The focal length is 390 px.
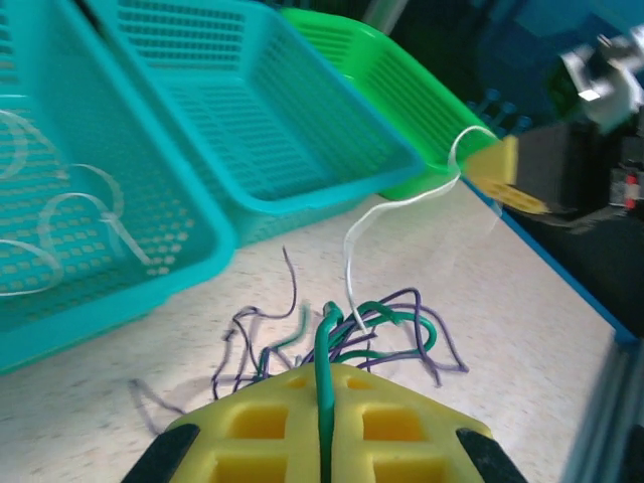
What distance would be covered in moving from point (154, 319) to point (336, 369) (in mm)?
270

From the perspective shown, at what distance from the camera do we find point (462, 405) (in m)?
0.391

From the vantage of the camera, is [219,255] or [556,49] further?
[556,49]

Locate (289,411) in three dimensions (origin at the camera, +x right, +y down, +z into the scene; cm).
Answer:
(-0.6, 3.0, 7.0)

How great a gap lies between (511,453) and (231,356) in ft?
0.944

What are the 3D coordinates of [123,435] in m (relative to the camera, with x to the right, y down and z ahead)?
(-0.132, 0.129, 0.258)

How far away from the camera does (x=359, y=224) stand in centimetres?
50.3

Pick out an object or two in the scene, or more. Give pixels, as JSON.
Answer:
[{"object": "green strand", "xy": [323, 348]}]

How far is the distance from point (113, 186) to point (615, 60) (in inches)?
15.46

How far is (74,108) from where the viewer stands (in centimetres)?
35.3

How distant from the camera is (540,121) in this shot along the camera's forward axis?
2.116 feet

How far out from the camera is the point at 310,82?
0.527 meters

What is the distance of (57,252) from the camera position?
1.018 feet

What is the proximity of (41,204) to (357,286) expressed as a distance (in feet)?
1.008

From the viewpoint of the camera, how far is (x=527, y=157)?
26.4 centimetres

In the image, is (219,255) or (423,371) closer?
(219,255)

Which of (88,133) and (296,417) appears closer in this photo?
(296,417)

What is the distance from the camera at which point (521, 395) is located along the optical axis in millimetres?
432
